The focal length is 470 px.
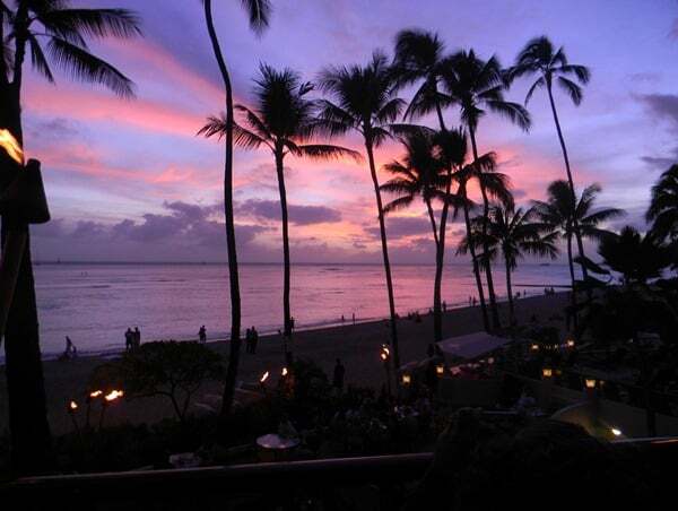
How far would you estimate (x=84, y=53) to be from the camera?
1132 cm

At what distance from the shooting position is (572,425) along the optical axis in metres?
1.51

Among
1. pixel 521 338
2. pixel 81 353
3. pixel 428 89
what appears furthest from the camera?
pixel 81 353

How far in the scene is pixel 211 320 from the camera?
55719 millimetres

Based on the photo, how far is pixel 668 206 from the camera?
2392 centimetres

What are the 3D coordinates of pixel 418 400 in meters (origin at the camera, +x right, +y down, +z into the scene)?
(2.20, 4.02, 12.93)

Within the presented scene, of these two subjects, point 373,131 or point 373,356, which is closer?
point 373,131

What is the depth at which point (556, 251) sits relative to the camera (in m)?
38.3

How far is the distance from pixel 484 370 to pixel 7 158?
637 inches

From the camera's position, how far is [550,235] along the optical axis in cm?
3969

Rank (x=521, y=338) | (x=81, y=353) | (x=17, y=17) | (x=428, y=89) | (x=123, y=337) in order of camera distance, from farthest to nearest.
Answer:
1. (x=123, y=337)
2. (x=81, y=353)
3. (x=428, y=89)
4. (x=521, y=338)
5. (x=17, y=17)

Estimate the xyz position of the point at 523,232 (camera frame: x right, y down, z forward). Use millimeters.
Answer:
(13957, -1750, 35312)

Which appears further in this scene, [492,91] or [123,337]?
[123,337]

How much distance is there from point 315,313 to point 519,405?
51.5m

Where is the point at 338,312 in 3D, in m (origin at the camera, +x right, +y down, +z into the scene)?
(-0.08, 7.81, 63.97)

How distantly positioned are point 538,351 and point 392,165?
12815 mm

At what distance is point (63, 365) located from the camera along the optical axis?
2859cm

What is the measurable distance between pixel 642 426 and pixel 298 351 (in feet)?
80.6

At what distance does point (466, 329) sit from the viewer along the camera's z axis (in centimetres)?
4106

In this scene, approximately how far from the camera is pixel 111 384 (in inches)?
442

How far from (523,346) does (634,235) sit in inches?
558

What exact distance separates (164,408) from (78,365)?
14840 millimetres

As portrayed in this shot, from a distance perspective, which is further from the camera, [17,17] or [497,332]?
[497,332]
